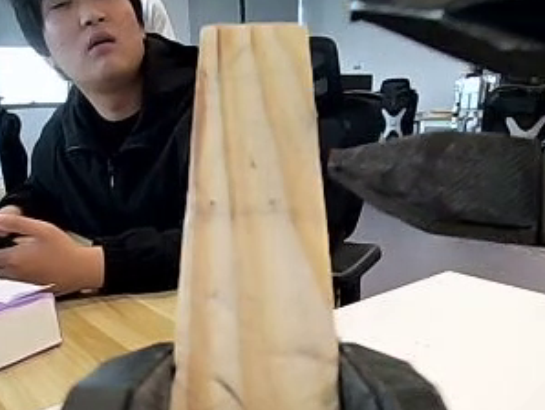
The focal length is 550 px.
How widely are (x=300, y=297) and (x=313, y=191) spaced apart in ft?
0.075

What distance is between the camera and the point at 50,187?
95.1 cm

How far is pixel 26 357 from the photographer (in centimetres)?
54.3

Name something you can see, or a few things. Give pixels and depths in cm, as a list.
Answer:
- short wooden crossbar [253, 284]: 9.4 cm

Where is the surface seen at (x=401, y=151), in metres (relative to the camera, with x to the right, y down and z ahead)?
(0.033, -0.013, 0.150)

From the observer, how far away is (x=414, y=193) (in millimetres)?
148

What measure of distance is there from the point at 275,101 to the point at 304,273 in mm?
40

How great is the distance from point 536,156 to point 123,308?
596 millimetres

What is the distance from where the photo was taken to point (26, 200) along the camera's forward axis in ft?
3.132

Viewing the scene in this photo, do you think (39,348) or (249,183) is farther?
(39,348)

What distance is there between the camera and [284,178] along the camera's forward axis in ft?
0.354

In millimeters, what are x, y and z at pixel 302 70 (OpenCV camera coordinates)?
(6, -27, 124)

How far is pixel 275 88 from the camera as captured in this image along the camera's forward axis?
0.120m

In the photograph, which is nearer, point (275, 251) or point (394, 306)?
point (275, 251)

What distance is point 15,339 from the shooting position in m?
0.537

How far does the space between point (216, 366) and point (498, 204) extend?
10.2 cm

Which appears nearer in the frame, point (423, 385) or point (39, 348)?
point (423, 385)

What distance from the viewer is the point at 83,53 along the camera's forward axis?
85.0cm
